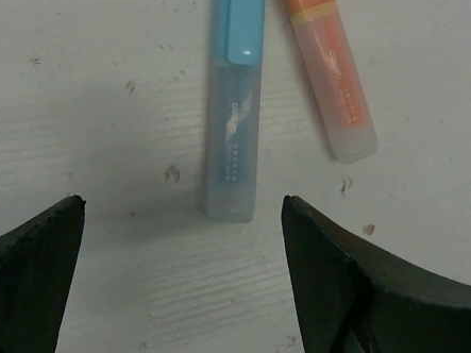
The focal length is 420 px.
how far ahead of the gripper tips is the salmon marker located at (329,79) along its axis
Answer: About 0.071 m.
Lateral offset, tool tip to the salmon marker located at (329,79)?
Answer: Right: 0.065 m.
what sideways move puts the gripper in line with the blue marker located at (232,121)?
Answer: Right: 0.018 m.
